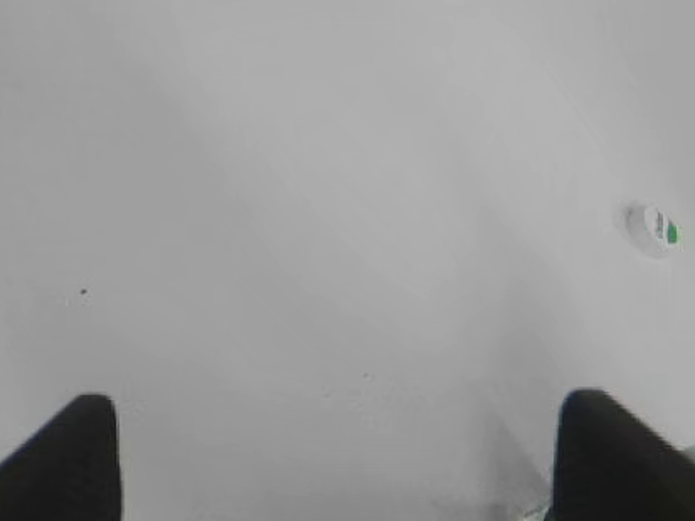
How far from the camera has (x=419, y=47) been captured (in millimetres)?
498

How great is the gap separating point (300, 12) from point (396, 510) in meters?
0.27

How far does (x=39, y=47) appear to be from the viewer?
352mm

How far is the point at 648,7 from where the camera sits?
2.273ft

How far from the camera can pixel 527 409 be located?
0.40 m

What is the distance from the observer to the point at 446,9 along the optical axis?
53.6 centimetres

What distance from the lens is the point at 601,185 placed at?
52.4 cm

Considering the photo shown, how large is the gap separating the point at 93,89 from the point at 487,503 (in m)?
0.24

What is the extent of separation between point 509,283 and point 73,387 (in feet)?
0.76

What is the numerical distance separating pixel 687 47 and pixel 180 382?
558mm

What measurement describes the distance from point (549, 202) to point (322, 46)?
0.527ft

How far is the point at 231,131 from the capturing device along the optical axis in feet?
1.27

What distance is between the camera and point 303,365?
344mm

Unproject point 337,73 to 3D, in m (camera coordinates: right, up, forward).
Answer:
(-0.005, 0.103, 0.447)

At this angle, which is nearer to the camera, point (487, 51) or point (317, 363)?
point (317, 363)

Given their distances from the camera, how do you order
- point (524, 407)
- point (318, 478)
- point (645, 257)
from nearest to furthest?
1. point (318, 478)
2. point (524, 407)
3. point (645, 257)

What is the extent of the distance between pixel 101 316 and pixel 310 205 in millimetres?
119

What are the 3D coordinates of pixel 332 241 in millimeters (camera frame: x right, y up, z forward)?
(-7, 9, 385)

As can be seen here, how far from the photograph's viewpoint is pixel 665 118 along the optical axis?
2.003 ft

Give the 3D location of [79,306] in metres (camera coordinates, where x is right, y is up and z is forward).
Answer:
(-0.099, -0.017, 0.305)

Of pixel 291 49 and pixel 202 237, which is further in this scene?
pixel 291 49

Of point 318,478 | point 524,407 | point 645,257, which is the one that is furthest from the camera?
point 645,257

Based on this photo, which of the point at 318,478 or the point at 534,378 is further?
the point at 534,378
